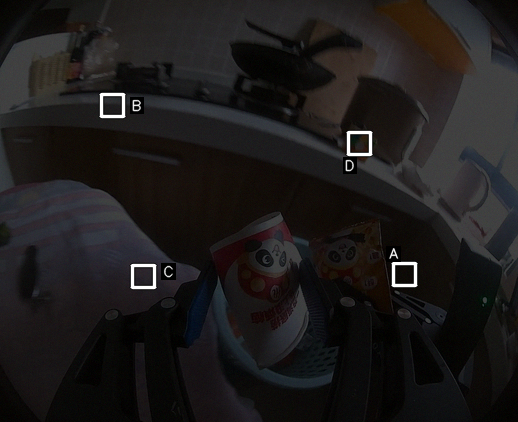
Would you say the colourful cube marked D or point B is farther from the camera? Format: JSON {"estimate": "colourful cube marked D"}
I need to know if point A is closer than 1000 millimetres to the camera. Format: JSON {"estimate": true}
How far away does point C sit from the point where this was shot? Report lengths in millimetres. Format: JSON {"estimate_mm": 180}
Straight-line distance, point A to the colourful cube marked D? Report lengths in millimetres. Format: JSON {"estimate_mm": 502}
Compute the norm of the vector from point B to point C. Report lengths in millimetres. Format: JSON {"estimate_mm": 285}
